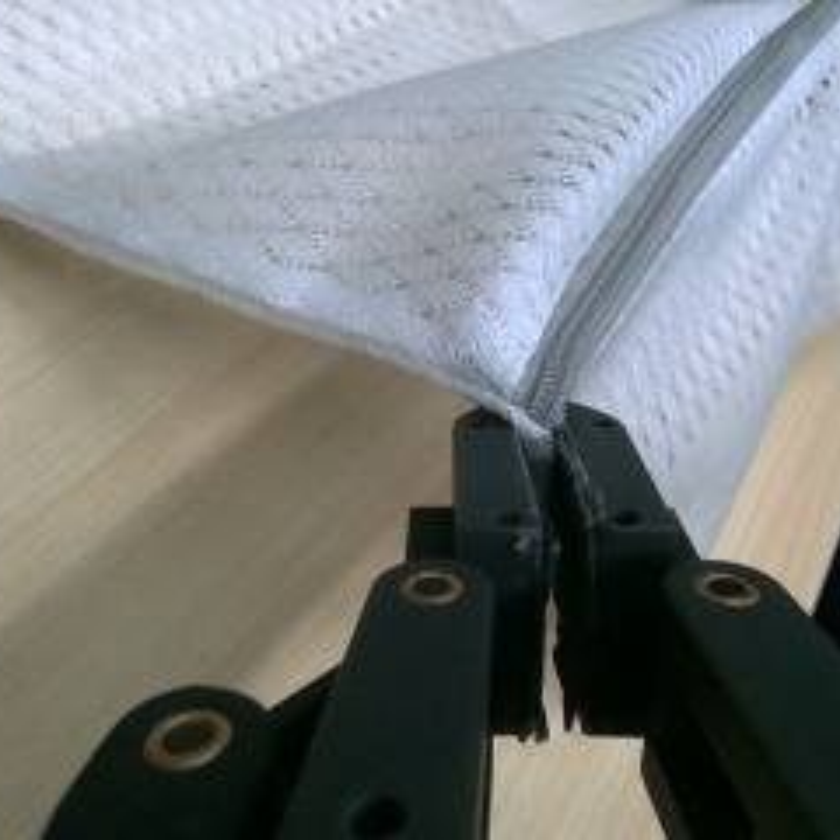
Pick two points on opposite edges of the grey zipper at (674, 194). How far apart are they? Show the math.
True size: about 1.4 cm
Edge pixels: (644, 172), (692, 207)
Size in the image = sqrt((692 - 644)^2 + (207 - 172)^2) = 59 px
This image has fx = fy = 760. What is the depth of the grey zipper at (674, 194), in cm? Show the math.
Distance = focal length * true size / size in the image = 760 * 1.4 / 59 = 18.0 cm
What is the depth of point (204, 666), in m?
0.13
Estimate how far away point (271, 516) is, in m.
0.14
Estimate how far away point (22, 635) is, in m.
0.12
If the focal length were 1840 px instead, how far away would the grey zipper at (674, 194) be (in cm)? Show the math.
Distance = focal length * true size / size in the image = 1840 * 1.4 / 59 = 43.7 cm
